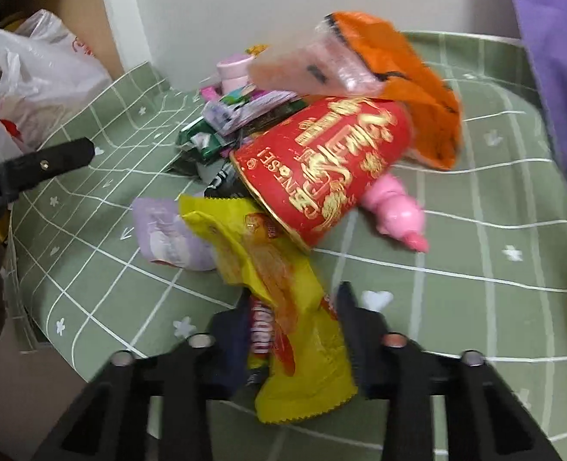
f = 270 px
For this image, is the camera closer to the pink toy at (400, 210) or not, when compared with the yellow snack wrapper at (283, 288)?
nope
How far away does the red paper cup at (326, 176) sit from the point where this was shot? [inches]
4.3 inches
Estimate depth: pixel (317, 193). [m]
0.109 metres
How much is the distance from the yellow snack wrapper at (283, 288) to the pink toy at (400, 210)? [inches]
3.0 inches
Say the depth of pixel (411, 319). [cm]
11.7 centimetres
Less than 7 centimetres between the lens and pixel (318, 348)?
nope
